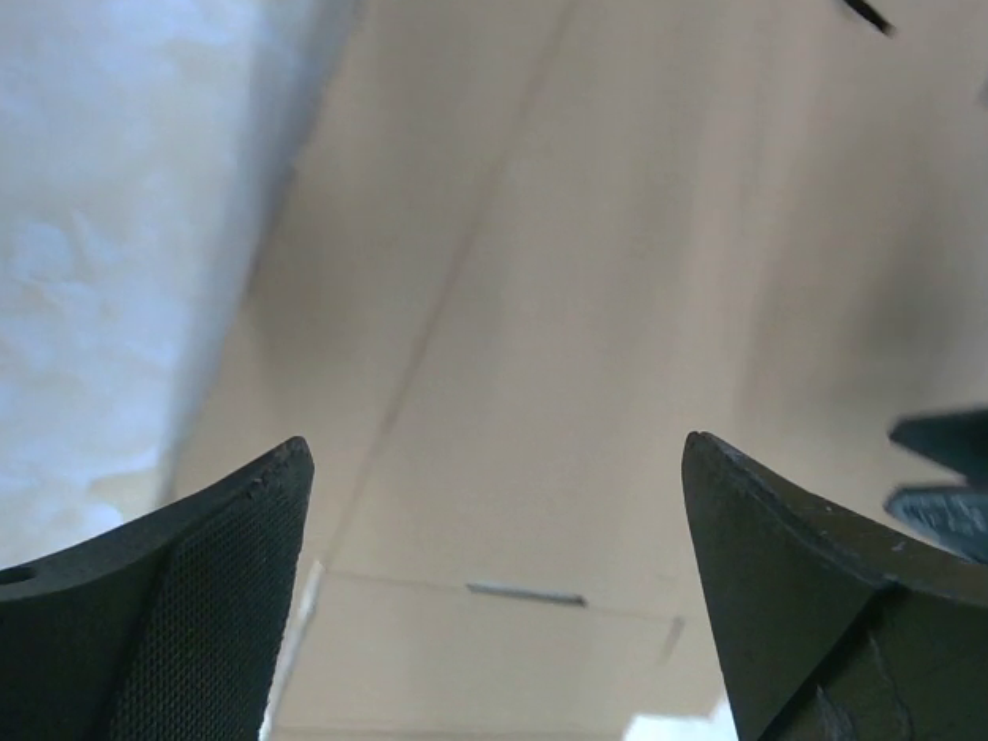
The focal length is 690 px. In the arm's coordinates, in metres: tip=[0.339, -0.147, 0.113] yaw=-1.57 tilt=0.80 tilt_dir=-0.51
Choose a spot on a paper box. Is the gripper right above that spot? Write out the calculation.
Paper box: at (561, 300)
Where the gripper would land: (372, 368)
Gap right in the image ≈ 0.075 m
Gap up in the image ≈ 0.020 m
Image right, in the arm's axes = (cos(yaw), sin(yaw)) = (cos(-1.57), sin(-1.57)) = (0.001, -1.000)
Image up, in the arm's axes = (-sin(yaw), cos(yaw)) = (1.000, 0.001)
Move = gap right × image right + gap up × image up = 0.075 × (0.001, -1.000) + 0.020 × (1.000, 0.001) = (0.020, -0.075) m
New position = tip + move = (0.339, -0.147) + (0.020, -0.075) = (0.359, -0.222) m
Length of the move = √(0.020² + (-0.075)²) = 0.078 m
Lined up (within 0.02 m)? 0.078 ≥ 0.02, so no
